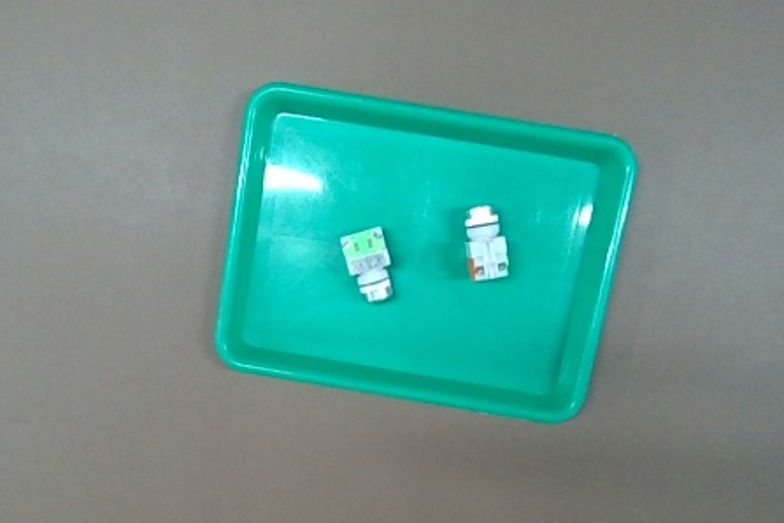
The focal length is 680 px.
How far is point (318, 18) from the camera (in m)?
0.586
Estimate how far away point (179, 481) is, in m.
0.665
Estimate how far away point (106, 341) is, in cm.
64.4
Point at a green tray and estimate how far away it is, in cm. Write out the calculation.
Pixel: (335, 165)
Edges: (232, 223), (609, 283)
Size in the image = sqrt((609 - 232)^2 + (283 - 223)^2) = 382 px
Physical size: about 33.7 cm
Depth = focal length * physical size / size in the image = 680 * 33.7 / 382 = 60.0 cm
